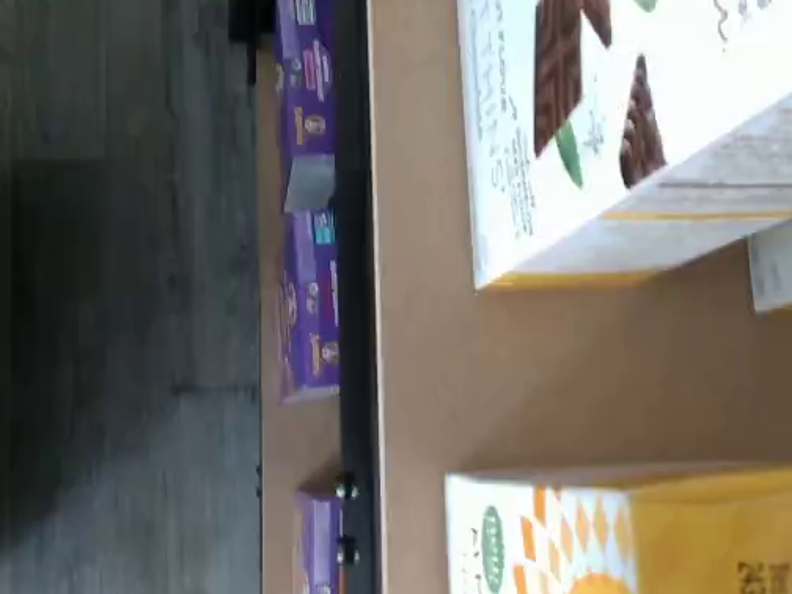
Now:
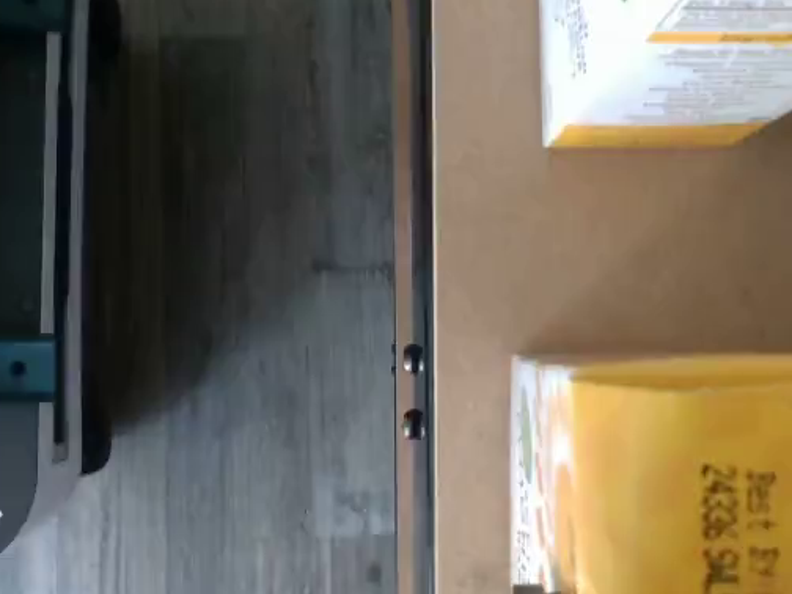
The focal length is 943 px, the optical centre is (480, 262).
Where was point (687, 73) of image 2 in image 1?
[620, 238]
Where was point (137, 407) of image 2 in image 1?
out of view
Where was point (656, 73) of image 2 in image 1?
[597, 238]
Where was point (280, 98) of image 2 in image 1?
[140, 219]
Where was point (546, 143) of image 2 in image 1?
[478, 285]
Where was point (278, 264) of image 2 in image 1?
[136, 389]
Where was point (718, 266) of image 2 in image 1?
[627, 390]
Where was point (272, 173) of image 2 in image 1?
[130, 295]
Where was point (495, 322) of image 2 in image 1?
[439, 449]
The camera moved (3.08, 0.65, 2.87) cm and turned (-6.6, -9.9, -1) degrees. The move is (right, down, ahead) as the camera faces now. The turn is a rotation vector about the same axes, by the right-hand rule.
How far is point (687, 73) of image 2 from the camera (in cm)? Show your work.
In image 1: (620, 238)
Lens distortion: small
Corrected for the turn = (620, 238) rotated by (6.6, 9.9, 1) degrees = (797, 129)
Shift in x = 797 - 687 = 110 px
Pixels from centre = 797 - 480 = 317 px
Depth = (focal length * move right - pixels from centre * move ahead) / shift = (943 * 3.08 - 317 * 2.87) / 110 = (2904.44 - 909.79) / 110 = 1994.65 / 110 = 18.1 cm
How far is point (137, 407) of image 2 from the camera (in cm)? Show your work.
In image 1: out of view, so can't triangulate
Depth ~ 93.3 cm
